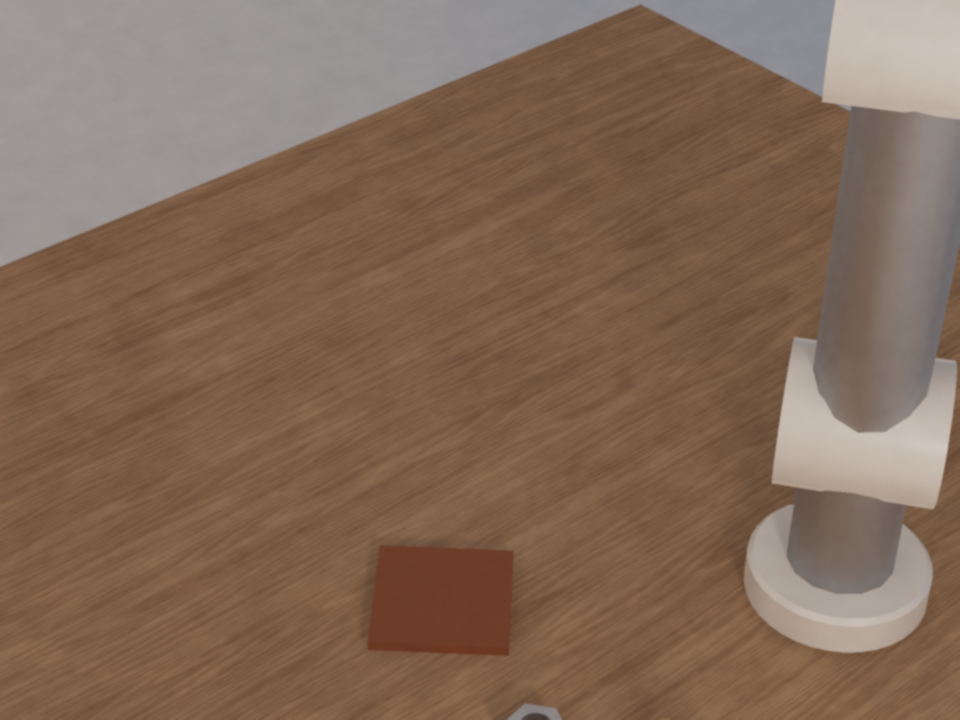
- Can you tell how far the tile located at (442, 600) is from the camera?
A: 4.75m B: 2.64m C: 0.82m D: 1.47m
- D: 1.47m
- What's the distance to point (573, 504) from the camera position?
A: 0.81m B: 1.57m C: 3.03m D: 0.42m
- B: 1.57m
- From where the camera stands, is point (853, 450) or point (823, 246) closer?
A: point (853, 450) B: point (823, 246)
- A: point (853, 450)
